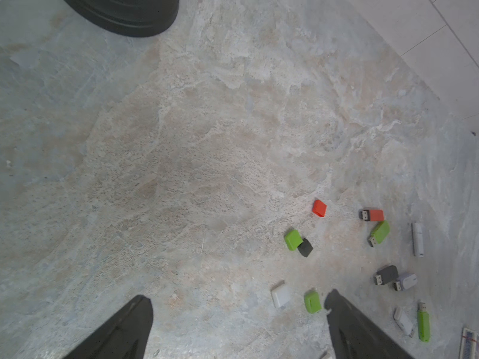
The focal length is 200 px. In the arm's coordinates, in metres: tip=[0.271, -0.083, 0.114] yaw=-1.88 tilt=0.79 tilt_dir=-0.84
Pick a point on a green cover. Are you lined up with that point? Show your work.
Green cover: at (312, 301)
Going straight down, the gripper lands at: (190, 267)
Gap right in the image ≈ 0.141 m
Gap up in the image ≈ -0.045 m
Image right, in the arm's axes = (cos(yaw), sin(yaw)) = (cos(-1.88), sin(-1.88)) = (-0.304, -0.953)
Image up, in the arm's axes = (-sin(yaw), cos(yaw)) = (0.953, -0.304)
Move = gap right × image right + gap up × image up = 0.141 × (-0.304, -0.953) + (-0.045) × (0.953, -0.304) = (-0.086, -0.121) m
Goal = tip + move = (0.271, -0.083) + (-0.086, -0.121) = (0.185, -0.204) m
Length of the move = √((-0.086)² + (-0.121)²) = 0.148 m
Lined up (within 0.02 m)? 0.148 ≥ 0.02, so no
